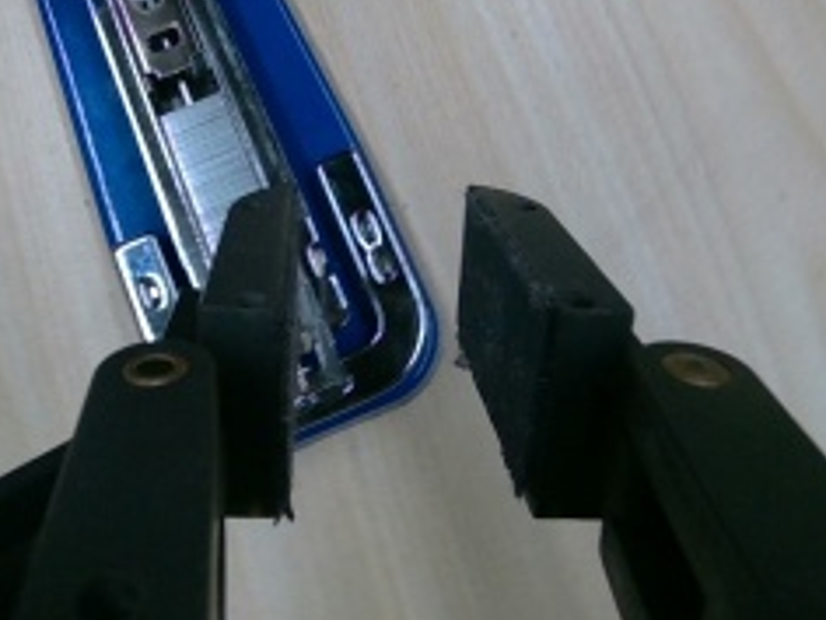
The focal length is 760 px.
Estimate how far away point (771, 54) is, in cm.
17.2
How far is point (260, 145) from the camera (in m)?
0.15
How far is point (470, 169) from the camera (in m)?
0.17
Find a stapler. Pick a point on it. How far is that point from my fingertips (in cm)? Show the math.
Where the fingertips would meet: at (377, 247), depth ≈ 11.2 cm
Stapler: at (208, 117), depth ≈ 14.8 cm
Ahead = object depth − fingertip depth = 14.8 − 11.2 = 3.6 cm
Right of the fingertips ≈ -3.0 cm
Down from the fingertips ≈ -2.3 cm
Total distance = √(ahead² + right² + down²) = √(3.6² + (-3.0)² + (-2.3)²) = 5.2 cm
